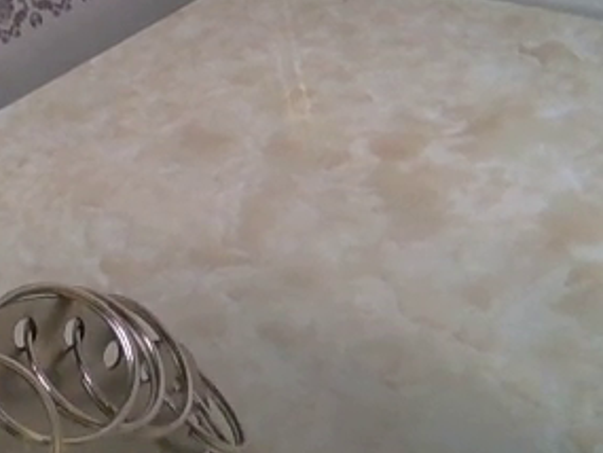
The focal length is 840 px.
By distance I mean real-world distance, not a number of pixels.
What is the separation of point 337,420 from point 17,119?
446 mm

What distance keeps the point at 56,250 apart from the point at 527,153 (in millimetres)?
308

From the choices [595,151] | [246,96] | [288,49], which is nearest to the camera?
[595,151]

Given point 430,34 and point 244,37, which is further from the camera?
point 244,37

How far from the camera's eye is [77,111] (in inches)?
27.51

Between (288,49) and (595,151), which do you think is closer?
(595,151)

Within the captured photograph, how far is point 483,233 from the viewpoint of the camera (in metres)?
0.485

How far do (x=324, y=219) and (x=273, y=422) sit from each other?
0.154 meters

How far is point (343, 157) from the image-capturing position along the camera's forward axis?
570mm

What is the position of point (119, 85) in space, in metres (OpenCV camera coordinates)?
(-0.161, -0.125, 0.720)

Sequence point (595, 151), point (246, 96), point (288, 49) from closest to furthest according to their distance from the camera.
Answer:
point (595, 151) → point (246, 96) → point (288, 49)

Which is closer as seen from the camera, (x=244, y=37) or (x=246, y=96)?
(x=246, y=96)

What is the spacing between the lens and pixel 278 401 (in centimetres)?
41.5

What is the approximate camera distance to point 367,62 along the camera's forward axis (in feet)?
2.191

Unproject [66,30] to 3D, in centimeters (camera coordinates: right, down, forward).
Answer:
(-23.5, -19.7, 80.6)

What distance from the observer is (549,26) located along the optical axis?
65.7cm

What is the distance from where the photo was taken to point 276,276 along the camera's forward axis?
487 millimetres

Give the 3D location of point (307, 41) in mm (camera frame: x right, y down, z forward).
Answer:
(4, -158, 715)

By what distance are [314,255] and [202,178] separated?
12.3 centimetres

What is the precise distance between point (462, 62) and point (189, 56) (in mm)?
242

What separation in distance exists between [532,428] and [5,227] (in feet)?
1.236

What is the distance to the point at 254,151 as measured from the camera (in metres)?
0.595

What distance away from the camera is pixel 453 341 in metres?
0.427
